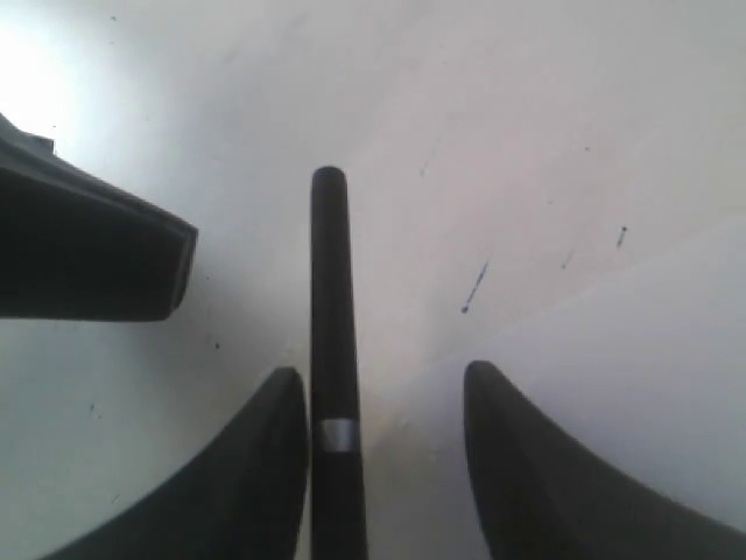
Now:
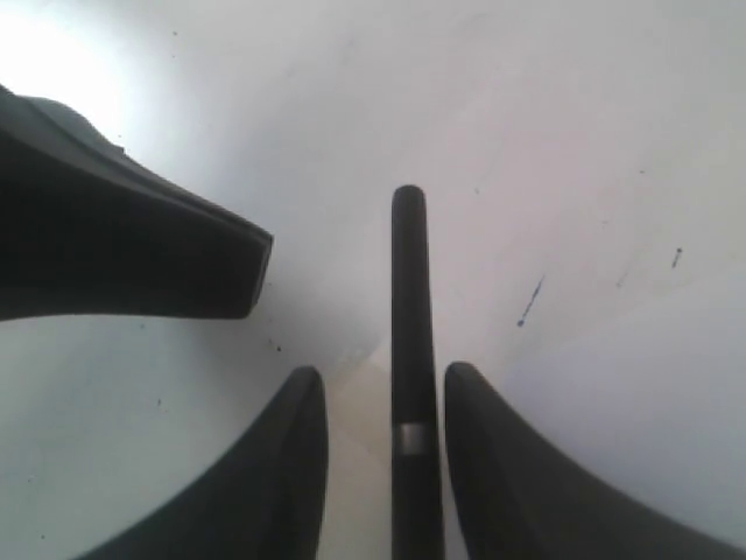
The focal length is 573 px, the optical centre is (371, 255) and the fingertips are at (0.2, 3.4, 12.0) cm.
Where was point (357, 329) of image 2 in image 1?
[297, 323]
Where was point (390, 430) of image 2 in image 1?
[311, 426]
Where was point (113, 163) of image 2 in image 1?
[14, 150]
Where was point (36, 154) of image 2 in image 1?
out of view
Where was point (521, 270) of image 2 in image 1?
[465, 254]
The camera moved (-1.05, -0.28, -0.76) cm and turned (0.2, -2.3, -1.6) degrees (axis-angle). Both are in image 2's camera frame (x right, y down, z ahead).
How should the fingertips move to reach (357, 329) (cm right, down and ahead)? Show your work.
In image 1: (297, 323)
Lens distortion: small
Without the rotation = (297, 323) rotated by (-0.2, 2.3, 1.6) degrees = (318, 323)
Parallax in x = 318 - 357 = -39 px
Pixels from centre = 318 - 371 = -53 px
Depth = (focal length * move right - pixels from centre * move ahead) / parallax = (573 * (-1.05) - (-53) * (-0.76)) / (-39) = (-601.65 - 40.28) / (-39) = -641.93 / (-39) = 16.5 cm
Right of the camera = (x - centre x) * depth / focal length = (357 - 371) * 16.5 / 573 = -0.4 cm
Down from the camera = (y - centre y) * depth / focal length = (329 - 255) * 16.5 / 573 = 2.1 cm
Offset = (right, down, depth) - fingertips = (-0.4, 2.1, 16.5) - (0.2, 3.4, 12.0) = (-0.6, -1.3, 4.5) cm
Between the fingers? no
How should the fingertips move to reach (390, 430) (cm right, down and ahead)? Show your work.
In image 1: (311, 426)
Lens distortion: small
Without the rotation = (311, 426) rotated by (-0.2, 2.3, 1.6) degrees = (329, 426)
Parallax in x = 329 - 390 = -61 px
Pixels from centre = 329 - 371 = -42 px
Depth = (focal length * move right - pixels from centre * move ahead) / parallax = (573 * (-1.05) - (-42) * (-0.76)) / (-61) = (-601.65 - 31.92) / (-61) = -633.57 / (-61) = 10.4 cm
Right of the camera = (x - centre x) * depth / focal length = (390 - 371) * 10.4 / 573 = 0.3 cm
Down from the camera = (y - centre y) * depth / focal length = (430 - 255) * 10.4 / 573 = 3.2 cm
Offset = (right, down, depth) - fingertips = (0.3, 3.2, 10.4) - (0.2, 3.4, 12.0) = (0.1, -0.2, -1.6) cm
Between the fingers? yes
